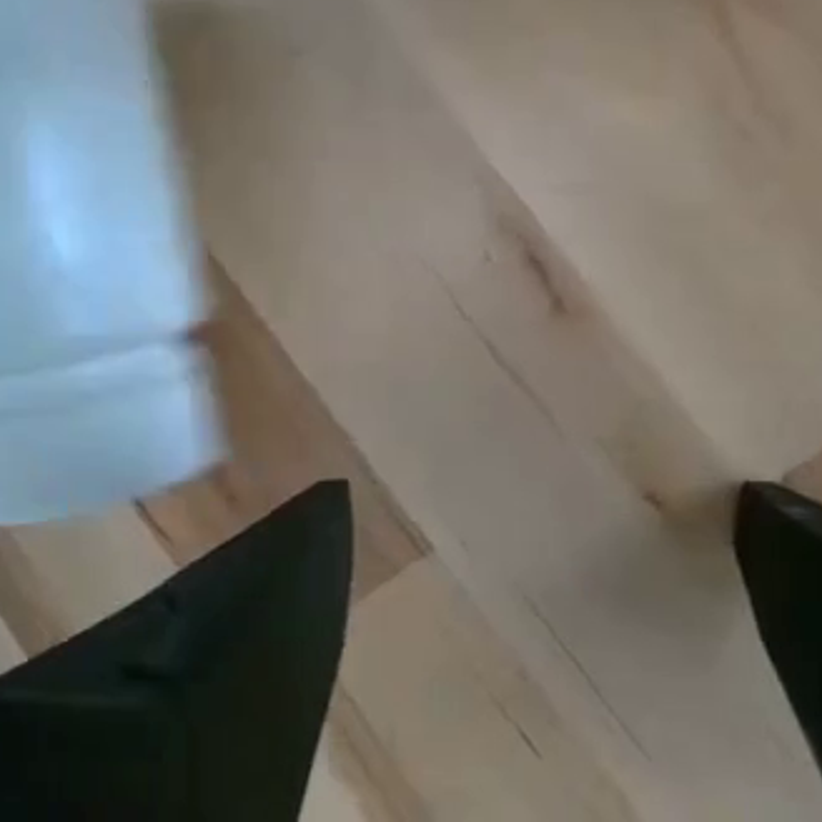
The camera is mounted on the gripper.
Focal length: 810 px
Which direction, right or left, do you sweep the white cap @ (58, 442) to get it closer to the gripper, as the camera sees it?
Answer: Right.
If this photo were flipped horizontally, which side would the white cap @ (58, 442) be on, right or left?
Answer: Right.
